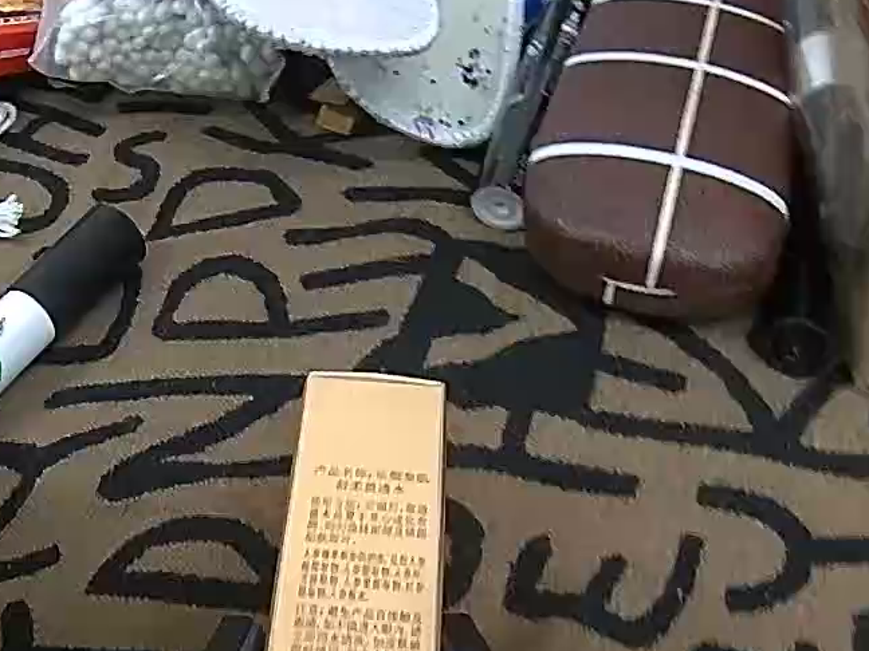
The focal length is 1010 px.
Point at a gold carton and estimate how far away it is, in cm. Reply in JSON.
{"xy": [345, 606], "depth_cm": 11.6}
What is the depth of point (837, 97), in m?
0.20
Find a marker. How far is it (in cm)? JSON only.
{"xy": [30, 338], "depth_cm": 22.1}
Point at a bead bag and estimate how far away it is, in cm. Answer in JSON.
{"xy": [164, 36], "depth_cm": 27.4}
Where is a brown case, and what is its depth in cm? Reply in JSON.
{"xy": [673, 164], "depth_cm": 20.8}
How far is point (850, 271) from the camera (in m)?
0.20
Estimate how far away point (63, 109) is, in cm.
30.8
